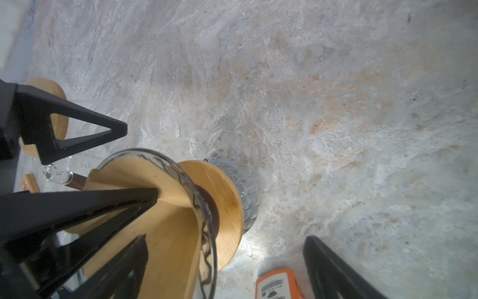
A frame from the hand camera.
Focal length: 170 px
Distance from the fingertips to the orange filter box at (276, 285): 16 cm.
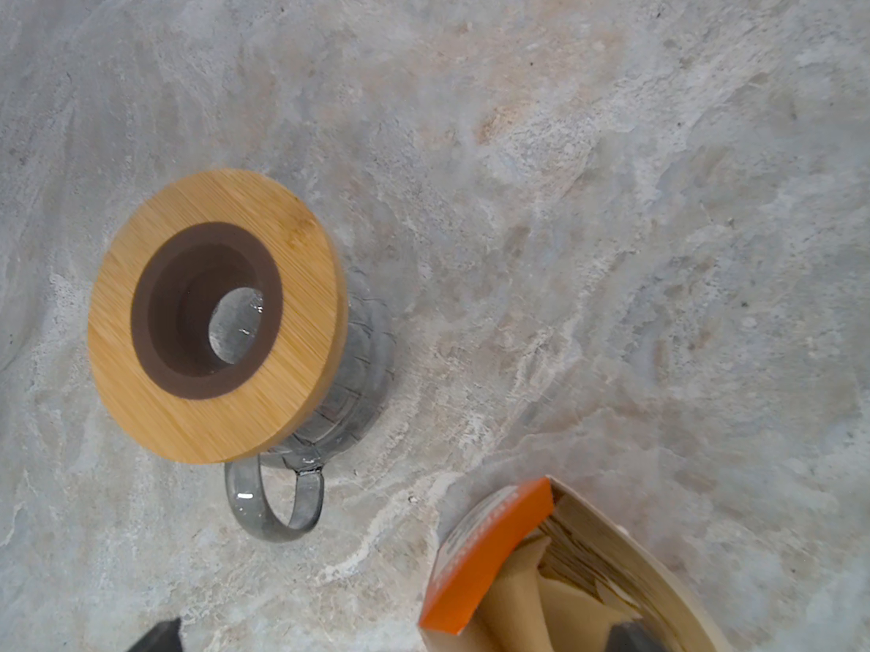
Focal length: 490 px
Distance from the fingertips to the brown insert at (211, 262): 14 cm.
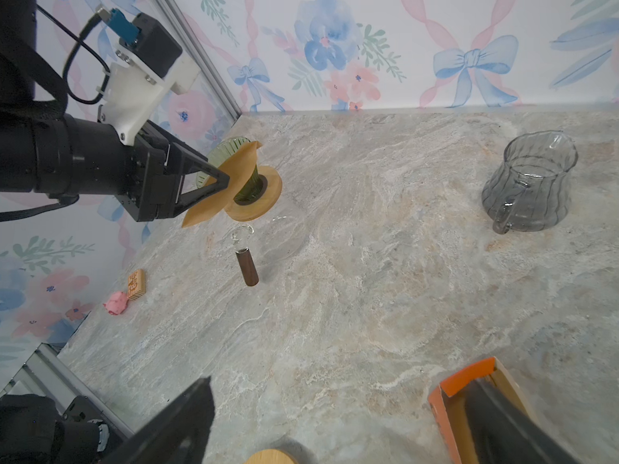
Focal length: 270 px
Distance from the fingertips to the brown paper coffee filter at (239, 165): 34 cm.
